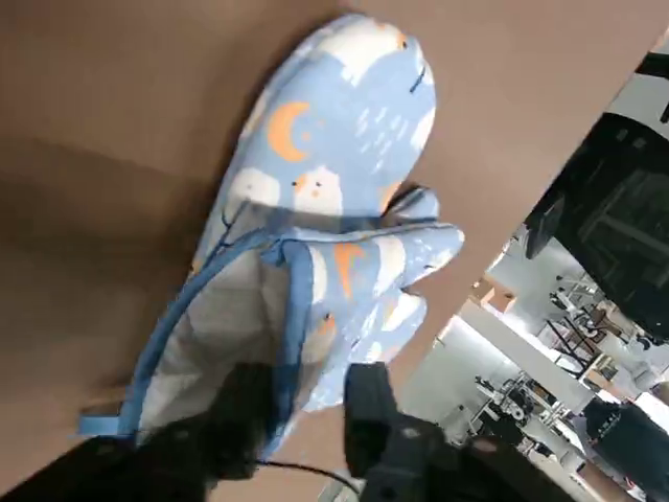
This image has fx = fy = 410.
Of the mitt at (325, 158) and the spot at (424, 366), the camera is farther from the spot at (424, 366).
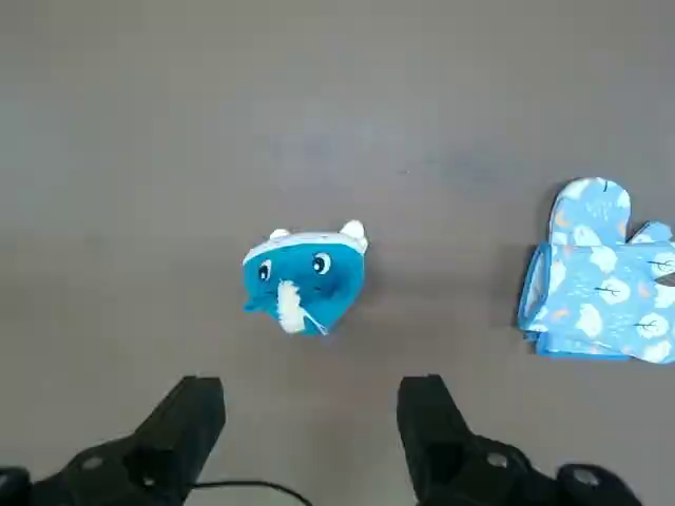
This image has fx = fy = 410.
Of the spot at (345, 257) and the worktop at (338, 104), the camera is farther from the worktop at (338, 104).
